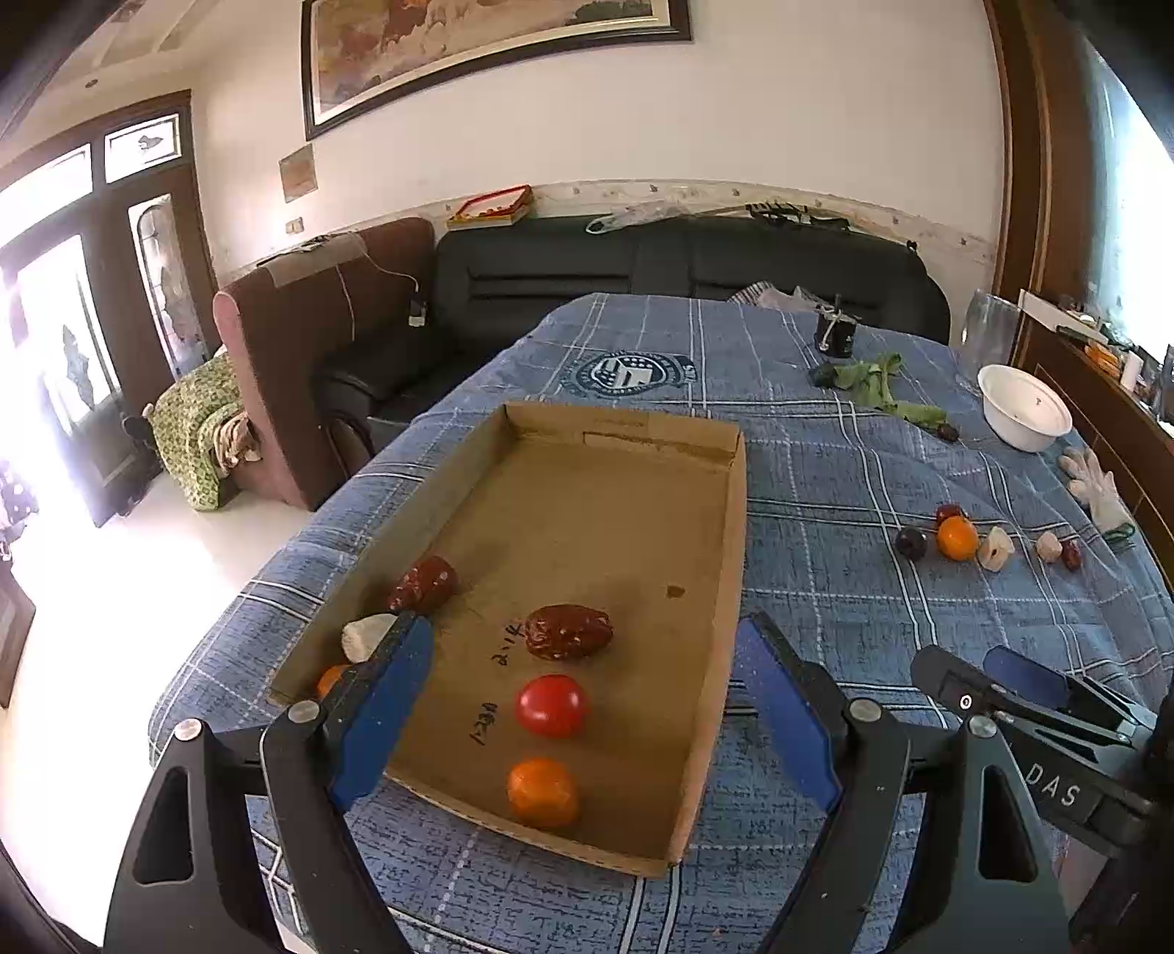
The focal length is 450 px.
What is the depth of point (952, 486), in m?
0.303
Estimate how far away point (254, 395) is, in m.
1.158
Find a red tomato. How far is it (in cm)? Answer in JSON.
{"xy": [552, 707], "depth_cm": 18.0}
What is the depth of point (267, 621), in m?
0.235
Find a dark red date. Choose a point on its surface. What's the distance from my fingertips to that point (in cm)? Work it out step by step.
Where the fingertips would meet: pixel (584, 611), depth ≈ 13.1 cm
Dark red date: pixel (564, 630), depth ≈ 21.5 cm
Forward = object depth − fingertip depth = 21.5 − 13.1 = 8.4 cm
Right of the fingertips ≈ -1.0 cm
Down from the fingertips ≈ 3.3 cm
Straight-line distance = √(forward² + right² + down²) = √(8.4² + (-1.0)² + 3.3²) = 9.1 cm
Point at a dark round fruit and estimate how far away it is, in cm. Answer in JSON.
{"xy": [910, 541], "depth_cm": 25.5}
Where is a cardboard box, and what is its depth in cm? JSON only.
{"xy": [613, 511], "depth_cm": 31.3}
